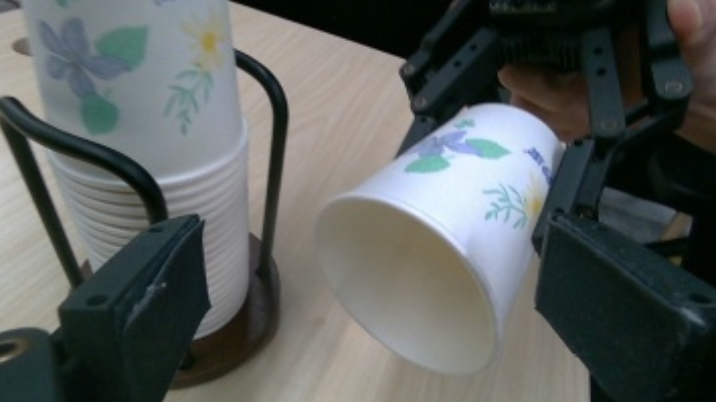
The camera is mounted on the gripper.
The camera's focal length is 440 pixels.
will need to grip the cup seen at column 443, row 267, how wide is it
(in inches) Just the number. 2.4
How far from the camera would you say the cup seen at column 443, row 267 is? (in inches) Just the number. 5.2
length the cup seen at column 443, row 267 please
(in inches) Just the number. 3.6
